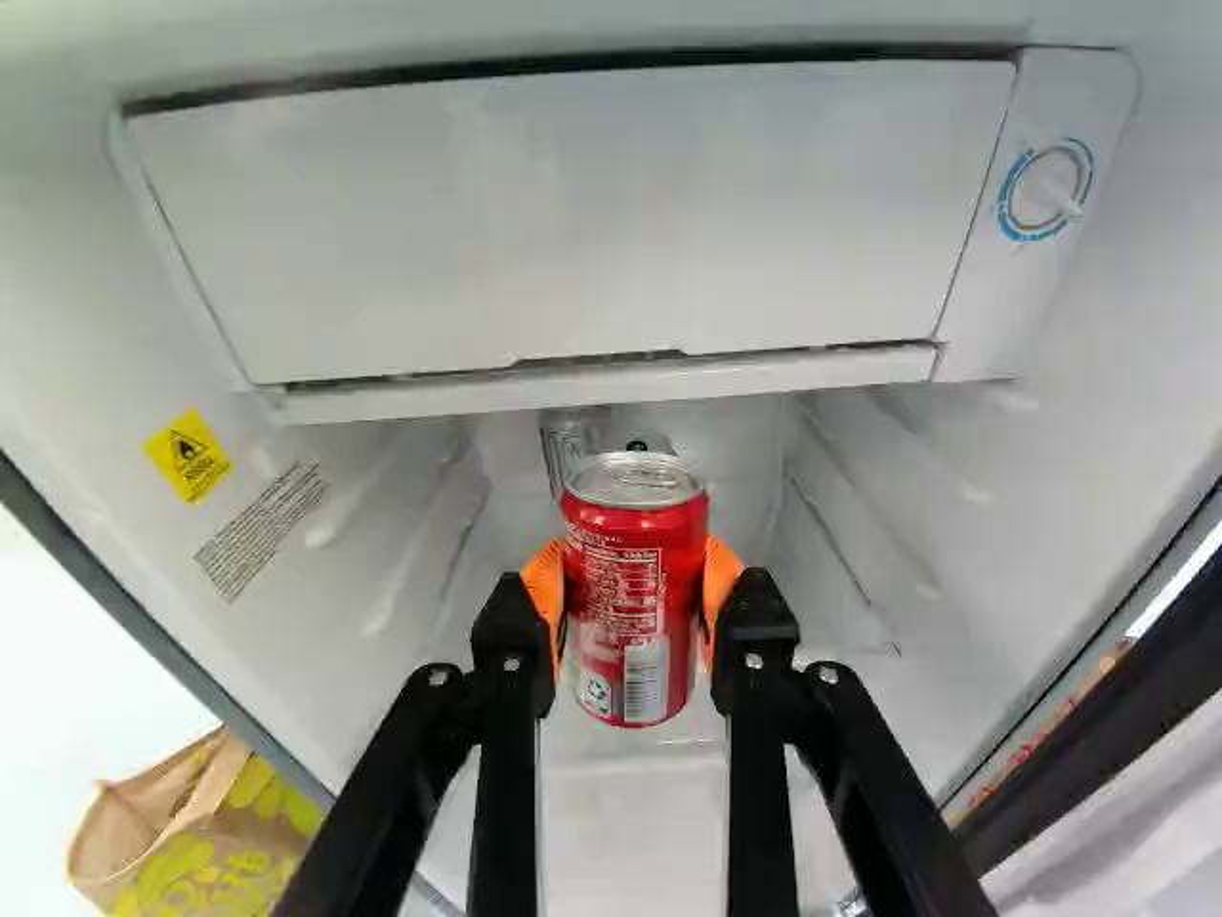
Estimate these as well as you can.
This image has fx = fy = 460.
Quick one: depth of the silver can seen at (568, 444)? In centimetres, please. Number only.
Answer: 43.1
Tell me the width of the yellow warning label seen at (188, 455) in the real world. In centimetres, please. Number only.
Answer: 2.6
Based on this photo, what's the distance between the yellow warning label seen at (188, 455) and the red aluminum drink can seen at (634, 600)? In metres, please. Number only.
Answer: 0.197
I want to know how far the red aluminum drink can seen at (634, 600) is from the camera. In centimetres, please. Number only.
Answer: 16.9
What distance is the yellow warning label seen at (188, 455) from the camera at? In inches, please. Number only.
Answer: 7.4
